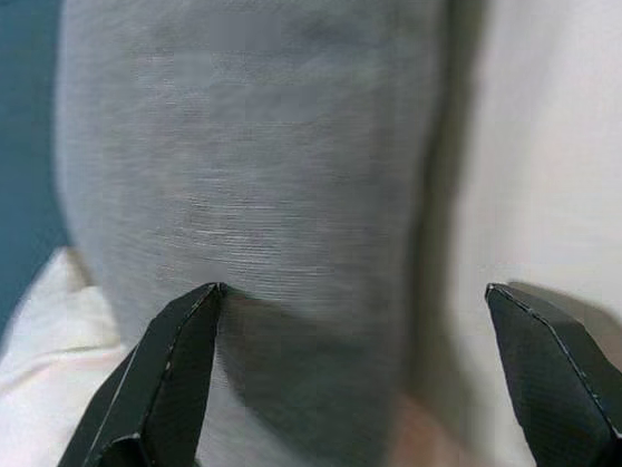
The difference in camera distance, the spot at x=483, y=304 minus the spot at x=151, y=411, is 6 centimeters.
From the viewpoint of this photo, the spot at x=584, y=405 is 7 centimeters away.
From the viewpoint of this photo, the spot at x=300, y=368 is 10 centimeters away.
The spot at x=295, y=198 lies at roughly 9 centimeters from the camera.
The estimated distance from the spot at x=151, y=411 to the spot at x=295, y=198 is 5 centimeters.
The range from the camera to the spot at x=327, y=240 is 9 centimeters.
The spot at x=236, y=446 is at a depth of 11 centimeters.
